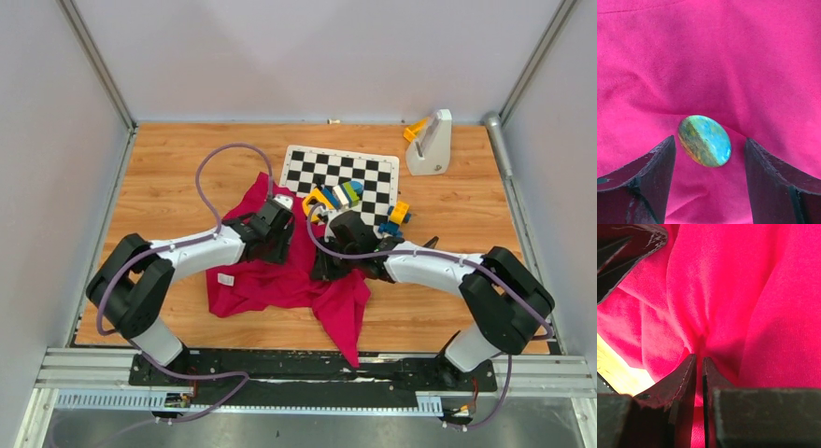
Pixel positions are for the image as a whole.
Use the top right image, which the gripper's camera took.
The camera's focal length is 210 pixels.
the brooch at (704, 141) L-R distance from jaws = left by 0.4 centimeters
